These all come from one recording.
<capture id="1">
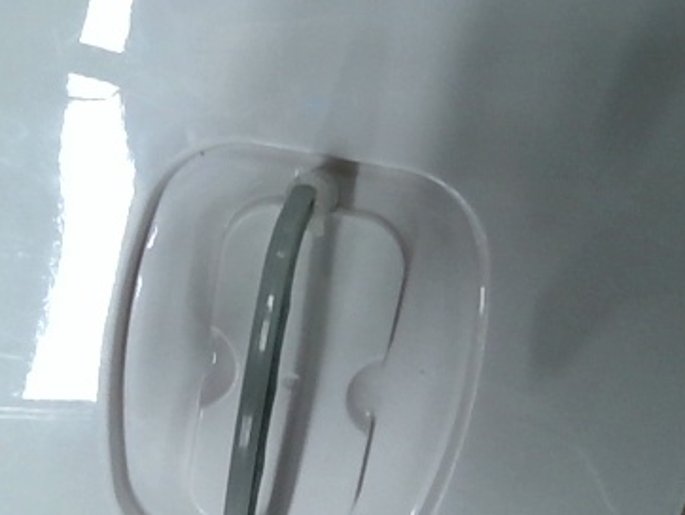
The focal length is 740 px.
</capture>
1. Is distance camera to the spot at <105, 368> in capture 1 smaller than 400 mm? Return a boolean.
true
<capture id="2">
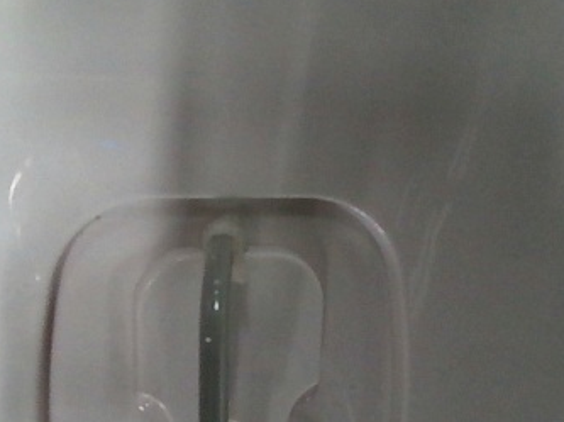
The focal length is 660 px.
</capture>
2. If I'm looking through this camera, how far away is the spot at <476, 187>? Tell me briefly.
Roughly 203 mm from the viewpoint.
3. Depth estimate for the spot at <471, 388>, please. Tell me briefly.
It's about 214 mm away.
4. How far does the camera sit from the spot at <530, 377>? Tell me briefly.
Roughly 219 mm from the viewpoint.
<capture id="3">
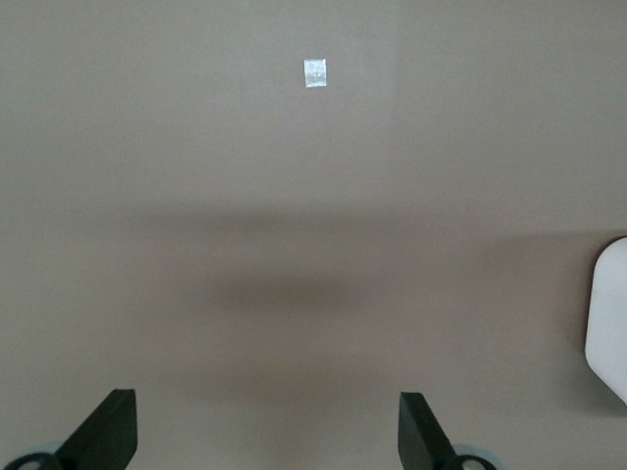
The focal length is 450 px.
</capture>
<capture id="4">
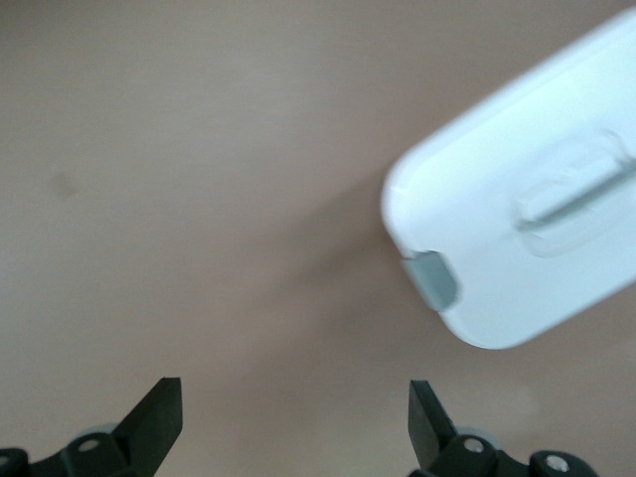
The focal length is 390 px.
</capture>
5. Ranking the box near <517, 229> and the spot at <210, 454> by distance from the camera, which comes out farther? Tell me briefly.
The spot at <210, 454> sits farther back.
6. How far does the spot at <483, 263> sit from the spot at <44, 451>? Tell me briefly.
Estimated: 685 mm.
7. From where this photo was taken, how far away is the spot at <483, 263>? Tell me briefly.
Maybe 384 mm.
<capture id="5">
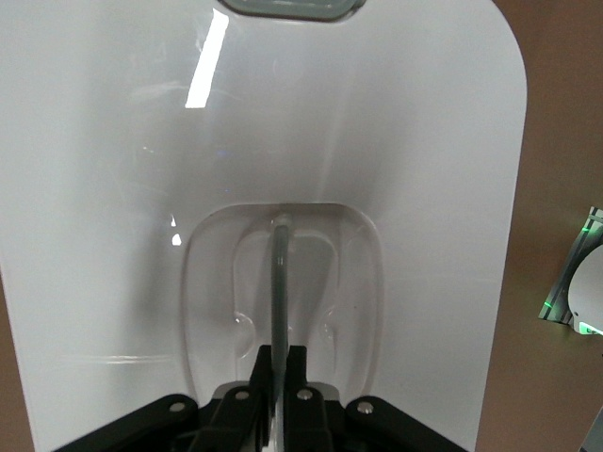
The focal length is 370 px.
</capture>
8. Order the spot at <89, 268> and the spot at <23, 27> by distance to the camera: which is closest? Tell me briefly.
The spot at <23, 27> is nearer.
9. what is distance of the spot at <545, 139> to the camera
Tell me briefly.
488 mm or so.
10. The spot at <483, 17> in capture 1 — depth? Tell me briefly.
Somewhere near 182 mm.
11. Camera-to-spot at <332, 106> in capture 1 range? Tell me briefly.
I'd say 186 mm.
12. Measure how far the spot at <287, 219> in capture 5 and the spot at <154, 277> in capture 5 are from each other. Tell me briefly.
65 mm
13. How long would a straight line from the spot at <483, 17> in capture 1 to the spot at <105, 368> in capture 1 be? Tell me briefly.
My estimate is 137 mm.
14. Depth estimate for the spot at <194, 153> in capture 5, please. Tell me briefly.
The spot at <194, 153> in capture 5 sits about 155 mm away.
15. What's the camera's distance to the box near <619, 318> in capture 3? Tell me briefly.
Estimated at 506 mm.
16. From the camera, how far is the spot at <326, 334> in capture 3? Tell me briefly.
Roughly 575 mm.
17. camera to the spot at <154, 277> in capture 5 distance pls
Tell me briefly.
About 164 mm from the camera.
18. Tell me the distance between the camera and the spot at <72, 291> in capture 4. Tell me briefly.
Looks like 519 mm.
